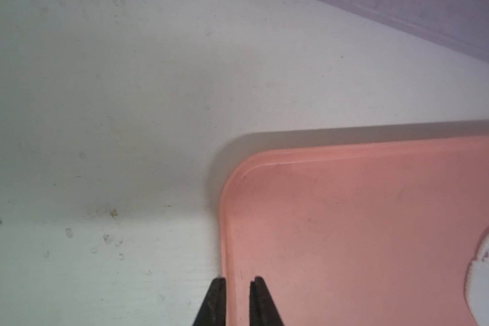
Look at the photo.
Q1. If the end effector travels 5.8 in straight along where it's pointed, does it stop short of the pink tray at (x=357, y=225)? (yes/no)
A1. No.

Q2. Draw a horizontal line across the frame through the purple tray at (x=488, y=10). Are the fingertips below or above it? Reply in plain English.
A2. The fingertips appear below the purple tray at (x=488, y=10) in the frame.

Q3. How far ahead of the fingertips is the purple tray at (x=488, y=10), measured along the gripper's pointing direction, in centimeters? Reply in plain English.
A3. In the pointing direction, the distance still to close between the jaws and the purple tray at (x=488, y=10) is 13.8 cm.

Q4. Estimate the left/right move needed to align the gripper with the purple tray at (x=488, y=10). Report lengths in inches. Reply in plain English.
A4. The lateral move that lines the hand up with the purple tray at (x=488, y=10) is 7.5 in right.

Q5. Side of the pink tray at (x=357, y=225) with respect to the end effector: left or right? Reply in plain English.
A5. To grasp the pink tray at (x=357, y=225), the jaws have to slide right.

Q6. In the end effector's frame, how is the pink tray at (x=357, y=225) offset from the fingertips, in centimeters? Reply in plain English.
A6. The hand-frame displacement from the fingertips to the pink tray at (x=357, y=225) is 8.5 cm right, 2.4 cm down and 6.3 cm forward.

